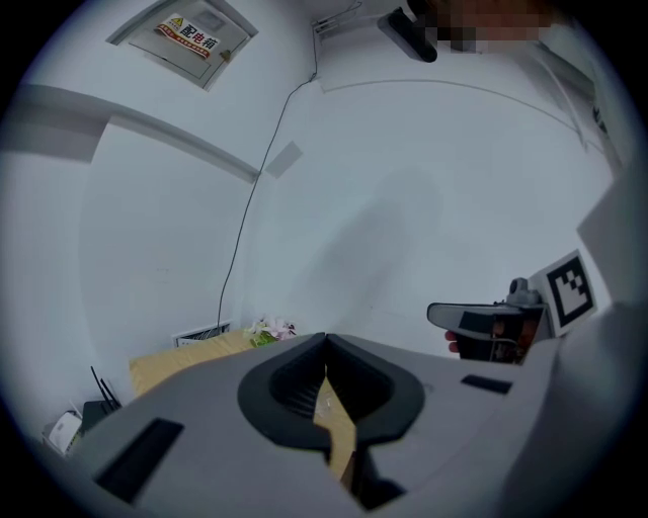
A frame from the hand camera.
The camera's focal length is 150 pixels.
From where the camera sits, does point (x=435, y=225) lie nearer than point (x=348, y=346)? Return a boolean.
False
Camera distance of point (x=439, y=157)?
Looks like 45.5 cm.
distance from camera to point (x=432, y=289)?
It's roughly 46.8 cm from the lens.
